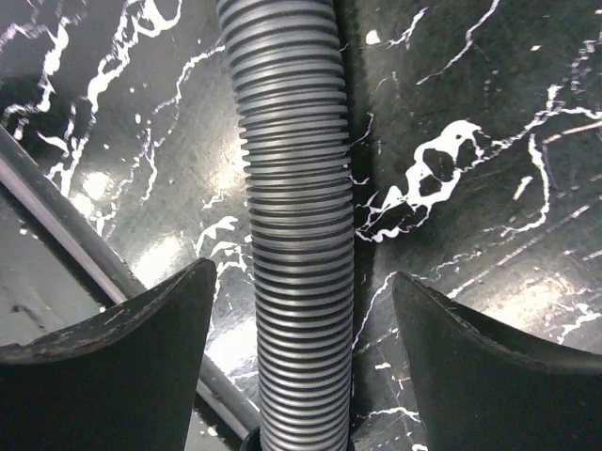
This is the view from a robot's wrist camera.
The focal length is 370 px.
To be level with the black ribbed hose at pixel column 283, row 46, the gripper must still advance 0.063 m.
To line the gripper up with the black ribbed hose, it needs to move 0.006 m left.
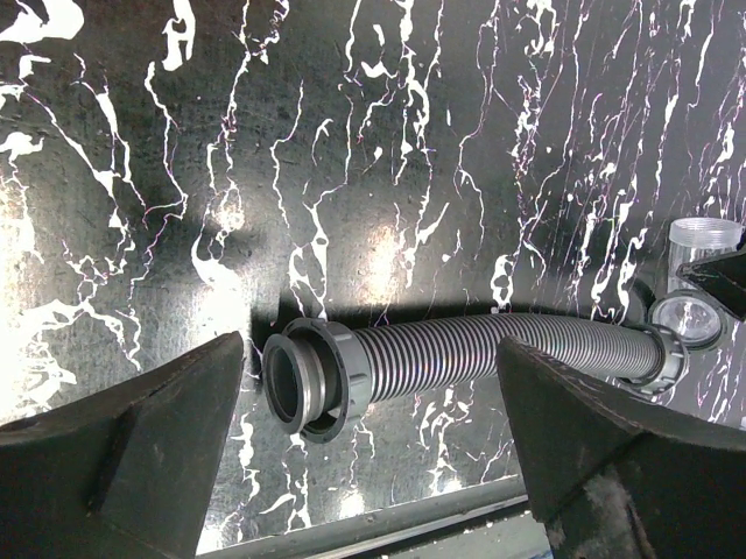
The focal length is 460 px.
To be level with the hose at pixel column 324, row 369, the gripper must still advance 0.036 m.
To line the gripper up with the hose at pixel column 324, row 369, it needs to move 0.024 m left.
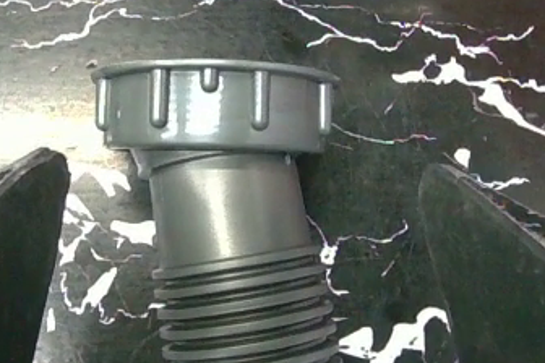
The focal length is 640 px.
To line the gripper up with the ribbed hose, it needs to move 0.004 m right.
